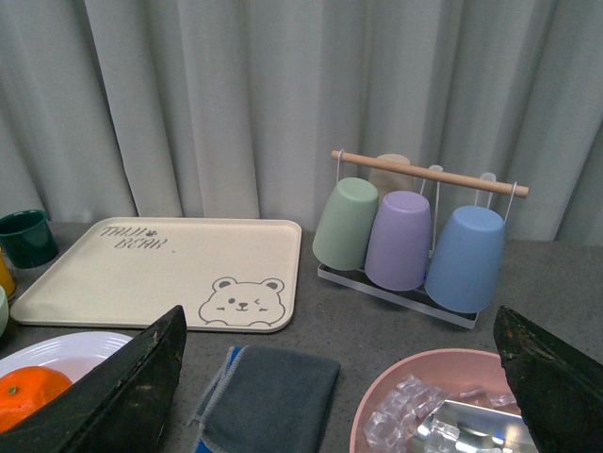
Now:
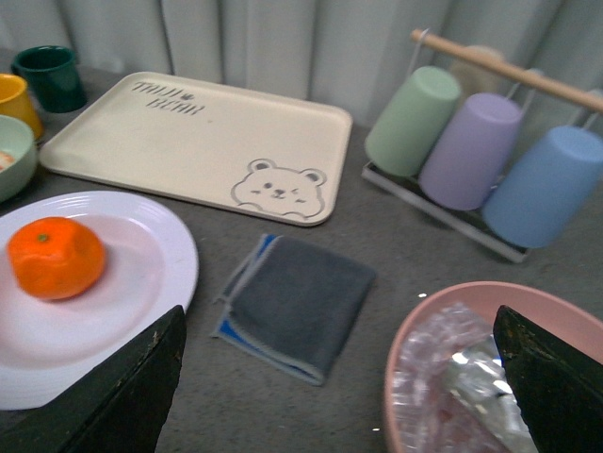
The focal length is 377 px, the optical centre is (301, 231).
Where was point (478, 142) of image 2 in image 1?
[400, 231]
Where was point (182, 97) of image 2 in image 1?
[146, 234]
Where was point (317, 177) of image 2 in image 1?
[276, 285]
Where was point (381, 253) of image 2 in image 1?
[344, 345]
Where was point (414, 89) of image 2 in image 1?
[340, 197]
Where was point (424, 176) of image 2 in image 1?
[368, 266]
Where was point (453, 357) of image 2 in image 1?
[418, 430]
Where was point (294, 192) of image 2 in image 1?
[257, 302]
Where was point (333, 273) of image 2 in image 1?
[299, 372]
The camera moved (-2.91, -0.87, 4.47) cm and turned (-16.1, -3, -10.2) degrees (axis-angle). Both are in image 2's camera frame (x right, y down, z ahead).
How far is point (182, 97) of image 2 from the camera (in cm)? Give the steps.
Same point in image 1: (146, 234)
Lens distortion: small
Without the rotation = (146, 234) rotated by (16.1, 3, 10.2) degrees = (173, 100)
Shift in x = 173 - 182 = -9 px, too small to triangulate
Depth by eye ≈ 61.4 cm
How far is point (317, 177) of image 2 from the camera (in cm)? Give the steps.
Same point in image 1: (276, 285)
Lens distortion: small
Without the rotation = (276, 285) rotated by (16.1, 3, 10.2) degrees = (296, 175)
Shift in x = 296 - 317 = -21 px
Pixels from centre = 296 - 301 = -5 px
Depth = (focal length · move right - pixels from centre · move ahead) / shift = (377 · (-2.91) - (-5) · 4.47) / (-21) = (-1097.07 - (-22.35)) / (-21) = -1074.72 / (-21) = 51.2 cm
